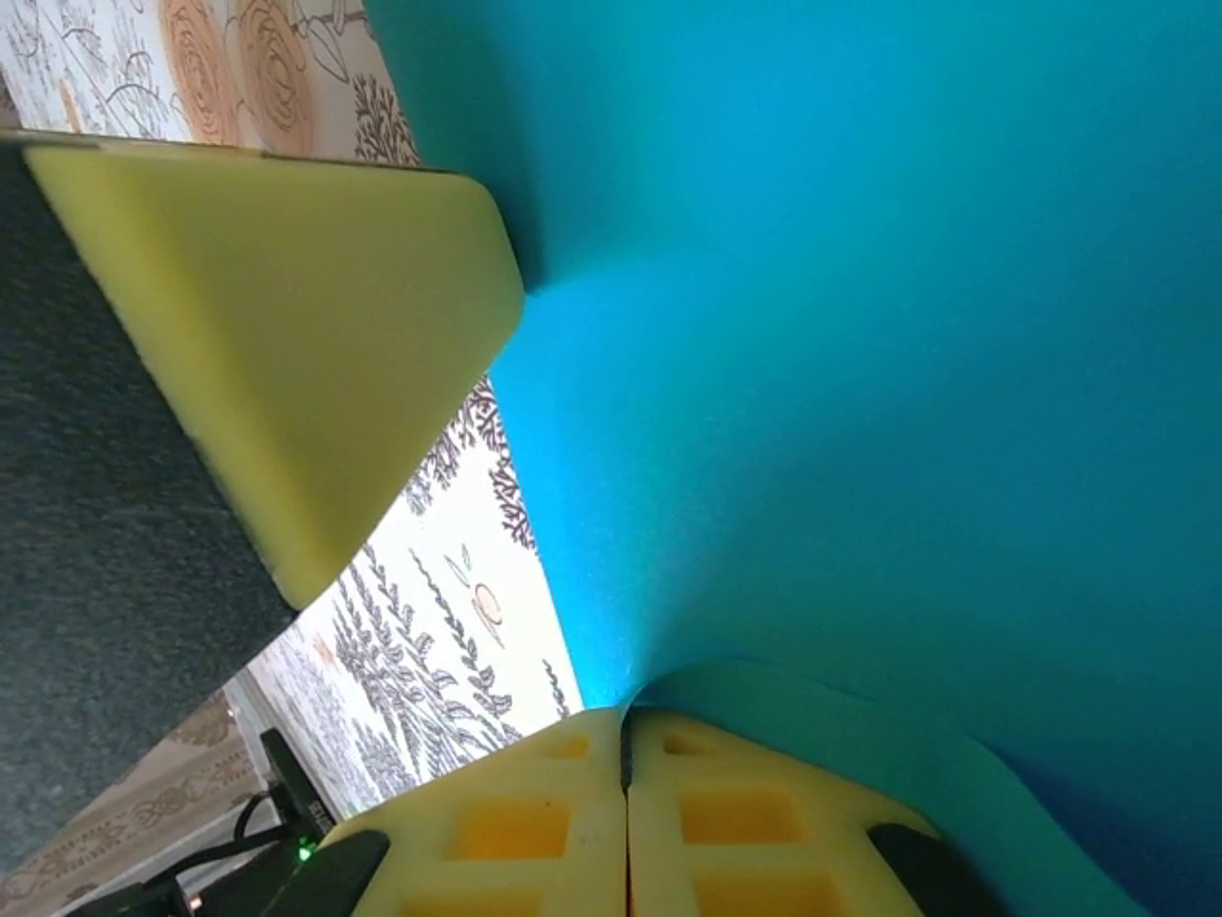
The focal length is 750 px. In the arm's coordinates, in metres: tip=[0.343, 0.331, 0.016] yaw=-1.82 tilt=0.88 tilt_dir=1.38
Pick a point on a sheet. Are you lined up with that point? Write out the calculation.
Sheet: pixel (881, 325)
Spot straight below the gripper: (652, 724)
Error right in the picture ≈ 0.024 m
Error up in the picture ≈ 0.059 m
Picture right, in the arm's axes = (cos(yaw), sin(yaw)) = (cos(-1.82), sin(-1.82)) = (-0.247, -0.969)
Picture up, in the arm's axes = (-sin(yaw), cos(yaw)) = (0.969, -0.247)
Move = error right × picture right + error up × picture up = 0.024 × (-0.247, -0.969) + 0.059 × (0.969, -0.247) = (0.051, -0.038) m
Target = tip + move = (0.343, 0.331) + (0.051, -0.038) = (0.394, 0.293) m
Length of the move = √(0.051² + (-0.038)²) = 0.064 m
Lined up (within 0.02 m)? 0.064 ≥ 0.02, so no
